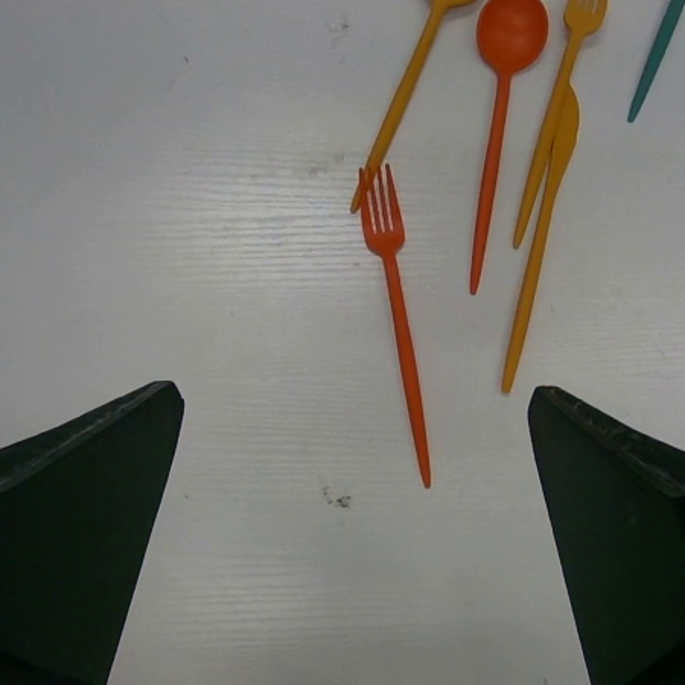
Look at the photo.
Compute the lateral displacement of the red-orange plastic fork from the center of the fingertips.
1.0 cm to the right
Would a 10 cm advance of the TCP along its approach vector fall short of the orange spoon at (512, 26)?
yes
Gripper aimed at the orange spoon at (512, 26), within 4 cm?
no
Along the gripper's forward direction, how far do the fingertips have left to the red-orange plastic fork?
about 17.2 cm
